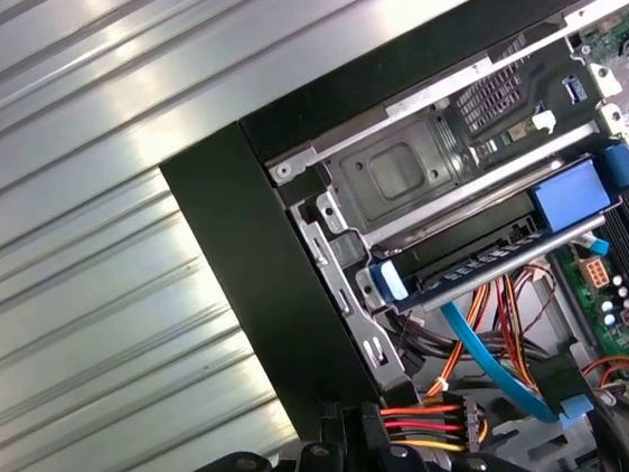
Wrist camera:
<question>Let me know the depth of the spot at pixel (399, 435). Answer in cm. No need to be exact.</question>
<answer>about 16 cm</answer>
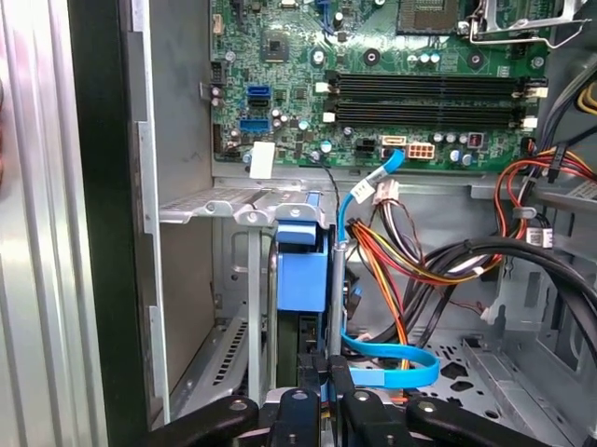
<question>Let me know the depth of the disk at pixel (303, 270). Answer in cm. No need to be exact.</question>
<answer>about 16 cm</answer>
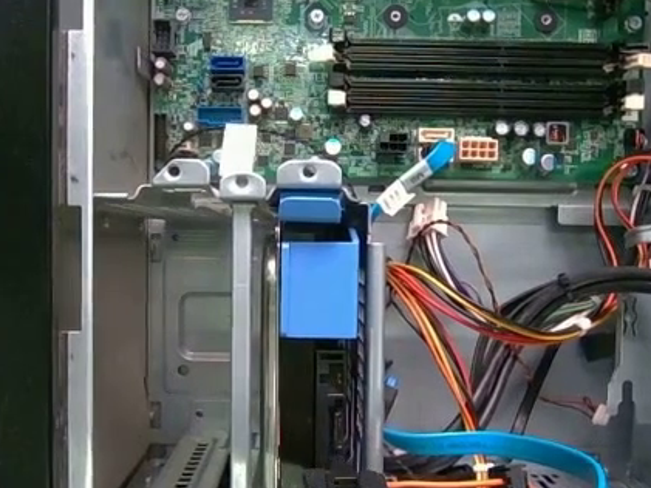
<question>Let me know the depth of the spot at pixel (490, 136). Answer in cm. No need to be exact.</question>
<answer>about 30 cm</answer>
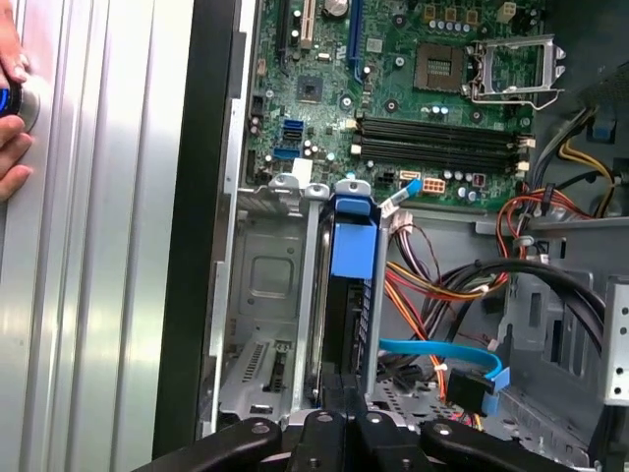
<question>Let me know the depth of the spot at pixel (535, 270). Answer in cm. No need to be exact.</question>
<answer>about 27 cm</answer>
